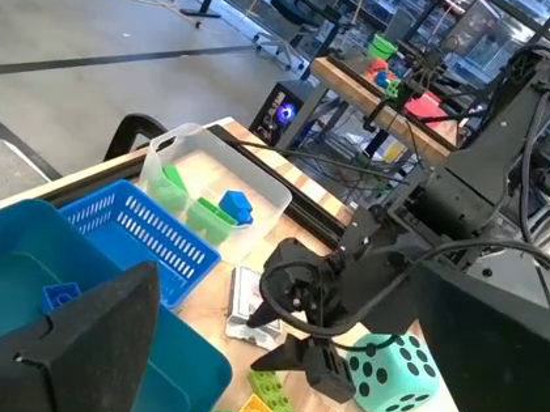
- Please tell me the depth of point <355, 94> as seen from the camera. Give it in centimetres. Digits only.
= 182.9
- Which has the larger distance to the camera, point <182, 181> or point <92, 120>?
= point <92, 120>
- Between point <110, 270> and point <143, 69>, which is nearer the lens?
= point <110, 270>
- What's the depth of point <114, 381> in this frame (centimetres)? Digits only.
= 7.8
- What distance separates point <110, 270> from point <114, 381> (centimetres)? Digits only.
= 33.9
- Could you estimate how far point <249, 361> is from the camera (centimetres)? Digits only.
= 47.4
